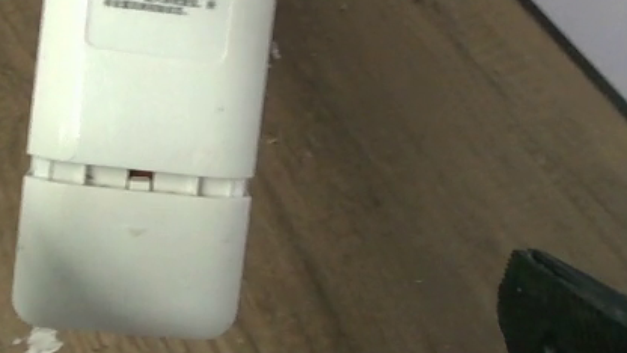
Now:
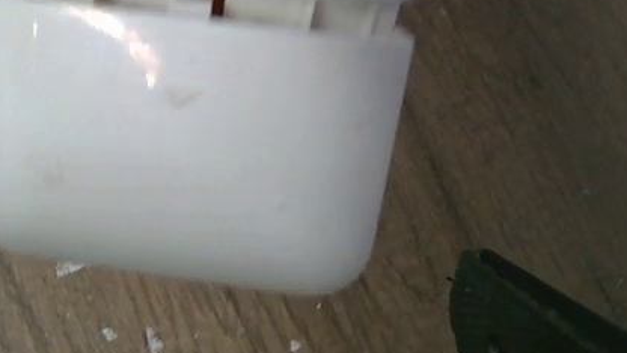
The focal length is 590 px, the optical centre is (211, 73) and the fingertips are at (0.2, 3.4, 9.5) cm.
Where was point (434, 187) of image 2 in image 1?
[309, 282]
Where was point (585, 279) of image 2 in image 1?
[422, 347]
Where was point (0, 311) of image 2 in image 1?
out of view
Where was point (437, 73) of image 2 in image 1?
[307, 198]
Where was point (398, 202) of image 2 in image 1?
[283, 296]
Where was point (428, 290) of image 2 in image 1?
out of view
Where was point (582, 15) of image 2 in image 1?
[406, 154]
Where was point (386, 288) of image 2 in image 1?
out of view
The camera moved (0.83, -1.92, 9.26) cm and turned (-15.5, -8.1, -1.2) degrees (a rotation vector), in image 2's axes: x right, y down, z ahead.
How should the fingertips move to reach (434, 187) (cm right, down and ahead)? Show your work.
In image 1: (309, 282)
Lens distortion: small
Corrected for the turn = (309, 282) rotated by (15.5, 8.1, 1.2) degrees = (387, 121)
Shift in y = 121 - 187 = -66 px
Pixels from centre = 121 - 73 = 48 px
Depth = (focal length * move down - pixels from centre * move ahead) / shift = (590 * (-1.92) - 48 * 9.26) / (-66) = (-1132.8 - 444.48) / (-66) = -1577.28 / (-66) = 23.9 cm
Right of the camera = (x - centre x) * depth / focal length = (434 - 211) * 23.9 / 590 = 9.0 cm
Down from the camera = (y - centre y) * depth / focal length = (187 - 73) * 23.9 / 590 = 4.6 cm
From the fingertips = (right, down, depth) - fingertips = (9.0, 4.6, 23.9) - (0.2, 3.4, 9.5) = (8.8, 1.2, 14.4) cm
Between the fingers? no
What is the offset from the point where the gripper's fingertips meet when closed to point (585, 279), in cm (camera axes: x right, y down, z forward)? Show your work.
In image 1: (422, 347)
Lens distortion: small
Corrected for the turn = (422, 347) rotated by (15.5, 8.1, 1.2) degrees = (495, 186)
Shift in y = 186 - 279 = -93 px
Pixels from centre = 186 - 73 = 113 px
Depth = (focal length * move down - pixels from centre * move ahead) / shift = (590 * (-1.92) - 113 * 9.26) / (-93) = (-1132.8 - 1046.38) / (-93) = -2179.18 / (-93) = 23.4 cm
Right of the camera: about 15.1 cm
Down from the camera: about 8.3 cm
From the fingertips = (right, down, depth) - fingertips = (15.1, 8.3, 23.4) - (0.2, 3.4, 9.5) = (14.9, 4.9, 13.9) cm
Between the fingers? no
